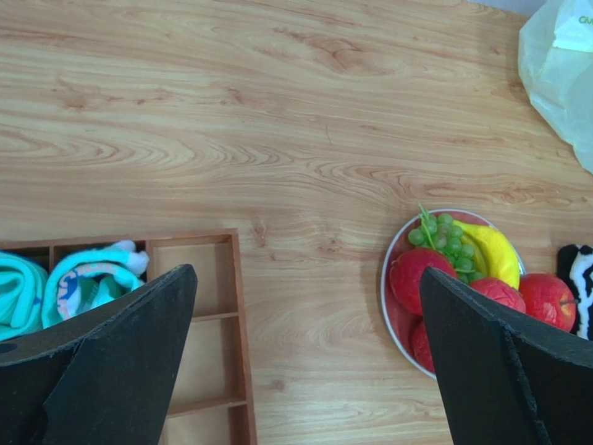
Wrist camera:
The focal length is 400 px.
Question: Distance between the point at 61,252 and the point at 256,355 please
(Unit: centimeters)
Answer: 22

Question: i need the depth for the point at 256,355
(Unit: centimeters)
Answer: 44

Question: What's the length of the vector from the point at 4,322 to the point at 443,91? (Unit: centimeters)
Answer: 60

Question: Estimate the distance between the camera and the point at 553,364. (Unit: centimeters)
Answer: 7

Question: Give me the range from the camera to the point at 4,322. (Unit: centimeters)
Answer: 32

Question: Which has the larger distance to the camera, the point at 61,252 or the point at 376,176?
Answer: point at 376,176

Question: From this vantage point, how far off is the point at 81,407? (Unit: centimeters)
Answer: 8

